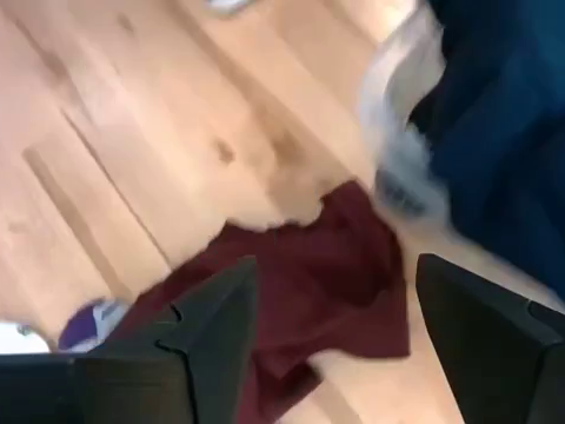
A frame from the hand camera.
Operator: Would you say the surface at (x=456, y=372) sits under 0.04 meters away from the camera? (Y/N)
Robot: N
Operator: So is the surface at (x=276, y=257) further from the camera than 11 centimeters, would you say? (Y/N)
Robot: Y
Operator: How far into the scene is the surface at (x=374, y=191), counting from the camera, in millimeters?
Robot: 278 millimeters
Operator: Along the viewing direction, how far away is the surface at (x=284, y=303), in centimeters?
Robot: 25.1 centimeters
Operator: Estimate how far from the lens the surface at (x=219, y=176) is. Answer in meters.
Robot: 0.293 meters
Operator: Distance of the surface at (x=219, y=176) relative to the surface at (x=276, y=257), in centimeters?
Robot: 7.8 centimeters
